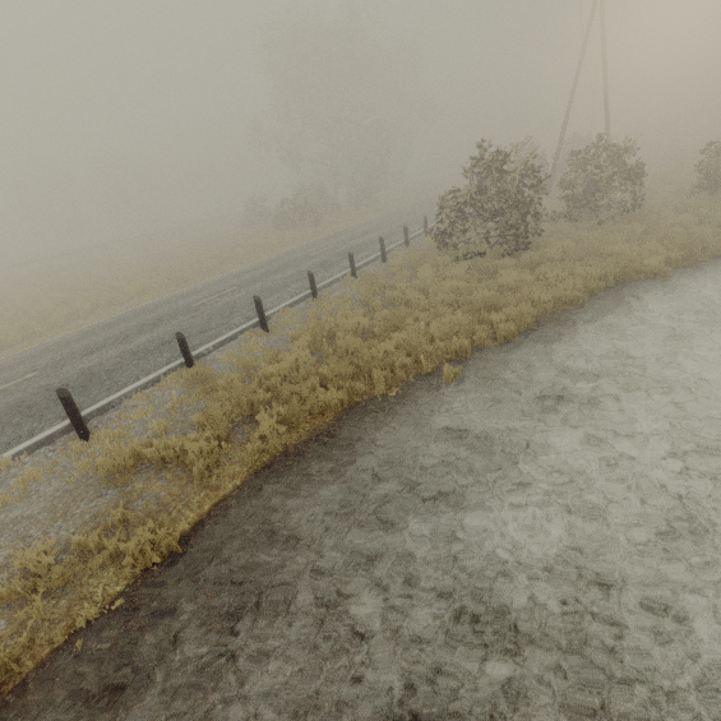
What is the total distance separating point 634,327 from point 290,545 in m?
8.27

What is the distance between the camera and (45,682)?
3.80 meters

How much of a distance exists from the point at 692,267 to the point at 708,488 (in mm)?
9120

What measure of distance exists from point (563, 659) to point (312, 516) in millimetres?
2942

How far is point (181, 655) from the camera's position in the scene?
390cm

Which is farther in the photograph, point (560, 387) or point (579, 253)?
point (579, 253)

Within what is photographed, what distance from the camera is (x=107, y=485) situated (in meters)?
6.03

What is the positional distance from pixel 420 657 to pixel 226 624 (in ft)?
6.36

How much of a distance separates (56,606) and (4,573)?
101 cm

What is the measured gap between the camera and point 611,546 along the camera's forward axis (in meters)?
4.46

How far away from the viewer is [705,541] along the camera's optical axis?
14.4ft

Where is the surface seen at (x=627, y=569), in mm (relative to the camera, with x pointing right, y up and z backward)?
(2635, -2071, -4217)

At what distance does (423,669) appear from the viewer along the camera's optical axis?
3602 mm

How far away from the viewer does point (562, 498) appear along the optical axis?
5113mm

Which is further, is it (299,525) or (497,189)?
(497,189)

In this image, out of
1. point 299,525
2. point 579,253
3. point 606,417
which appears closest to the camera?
point 299,525

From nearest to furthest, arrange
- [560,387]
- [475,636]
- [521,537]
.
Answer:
[475,636], [521,537], [560,387]

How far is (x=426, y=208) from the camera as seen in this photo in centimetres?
3027

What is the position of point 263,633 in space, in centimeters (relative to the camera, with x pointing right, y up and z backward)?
(-96, -267, -400)

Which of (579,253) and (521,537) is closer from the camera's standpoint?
(521,537)

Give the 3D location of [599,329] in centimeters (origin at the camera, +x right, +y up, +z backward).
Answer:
(510, 67, -901)

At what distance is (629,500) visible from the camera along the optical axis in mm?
4970
